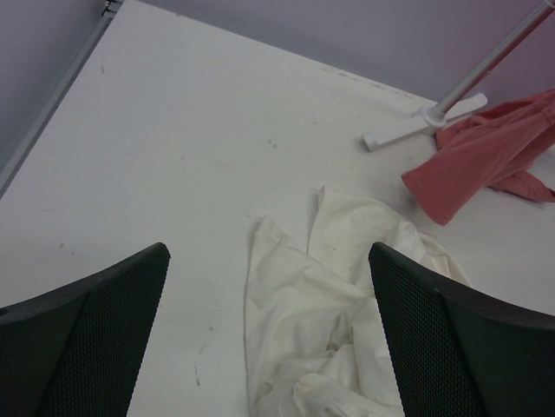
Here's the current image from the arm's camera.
<question>How far is point (61, 26) from me, looking through this camera in inches? Tell me briefly.</question>
<answer>Depth: 19.8 in.</answer>
<question>Which is closest to the camera between point (25, 241) and point (56, 122)? Tell me briefly.</question>
<answer>Point (25, 241) is closer.</answer>
<question>Determine the distance from point (475, 104) to point (319, 307). Measure in inches. Tell me briefly.</question>
<answer>Roughly 23.1 in.</answer>
<question>Give me the depth of point (510, 325). Measure in inches. Tell me briefly.</question>
<answer>It's 2.5 in away.</answer>
